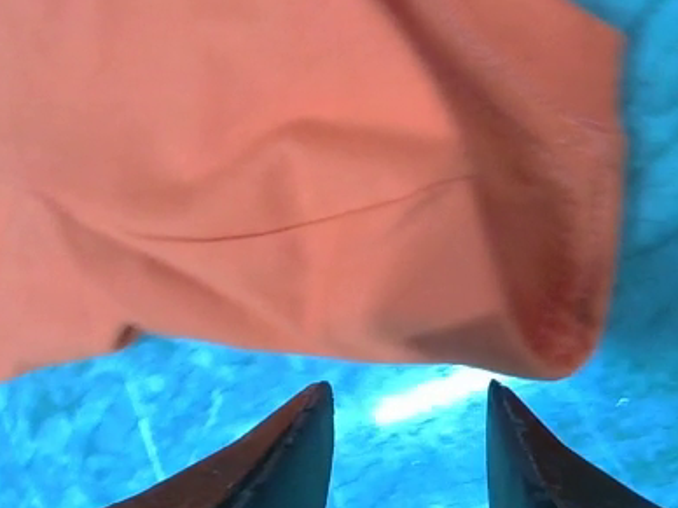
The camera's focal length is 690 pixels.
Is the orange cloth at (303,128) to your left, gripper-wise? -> yes
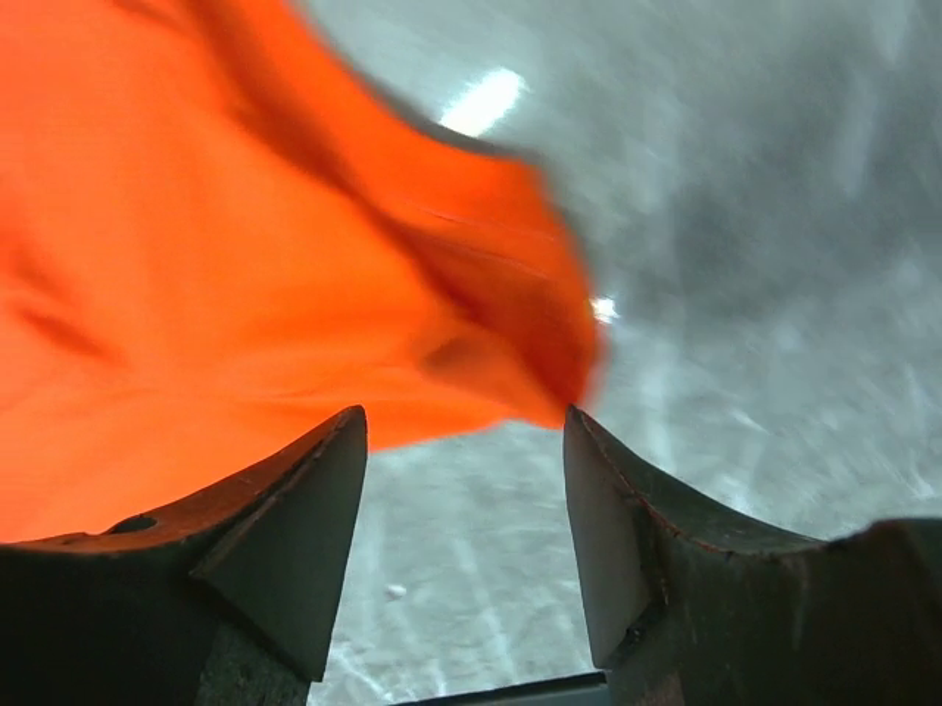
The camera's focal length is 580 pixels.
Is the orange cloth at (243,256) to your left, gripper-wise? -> yes
